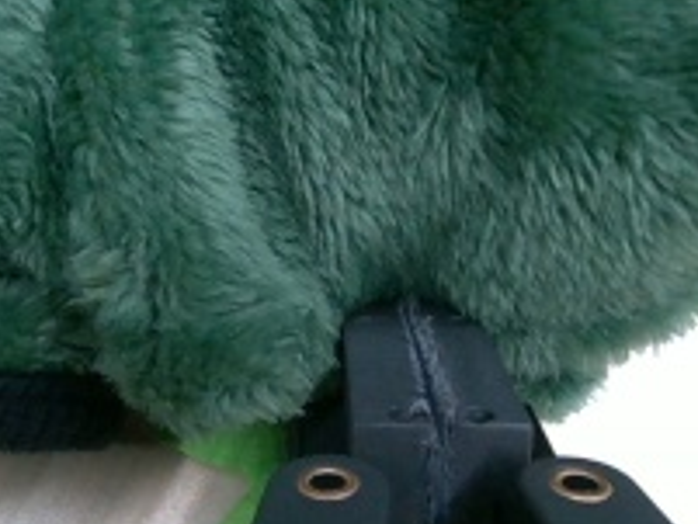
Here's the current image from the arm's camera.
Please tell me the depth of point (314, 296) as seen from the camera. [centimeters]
8.3 cm
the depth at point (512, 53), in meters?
0.084 m
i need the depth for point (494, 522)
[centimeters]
7.4 cm
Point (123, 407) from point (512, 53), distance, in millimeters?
69 mm
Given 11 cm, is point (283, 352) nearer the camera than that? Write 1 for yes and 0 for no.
1
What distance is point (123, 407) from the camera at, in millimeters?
104 mm
